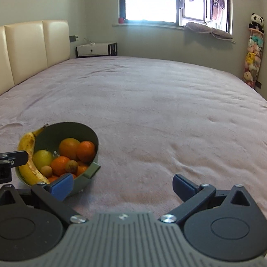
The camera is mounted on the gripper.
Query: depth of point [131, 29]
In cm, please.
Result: 189.7 cm
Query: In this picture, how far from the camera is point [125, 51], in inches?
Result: 82.8 in
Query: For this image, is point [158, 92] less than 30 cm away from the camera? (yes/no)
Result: No
